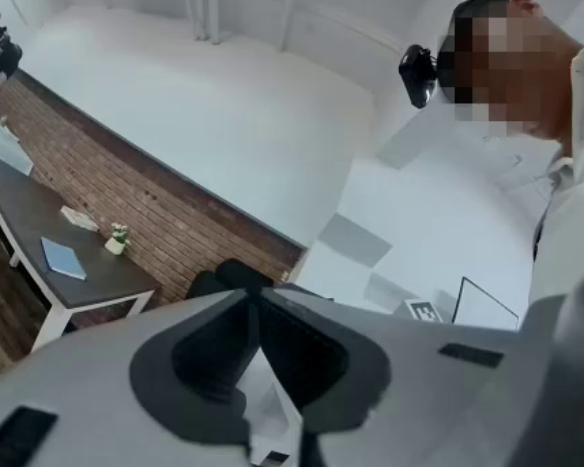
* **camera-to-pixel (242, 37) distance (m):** 1.48
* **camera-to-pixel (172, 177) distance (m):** 1.25
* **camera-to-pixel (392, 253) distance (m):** 1.30
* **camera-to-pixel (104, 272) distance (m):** 0.68
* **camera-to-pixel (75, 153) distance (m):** 1.03
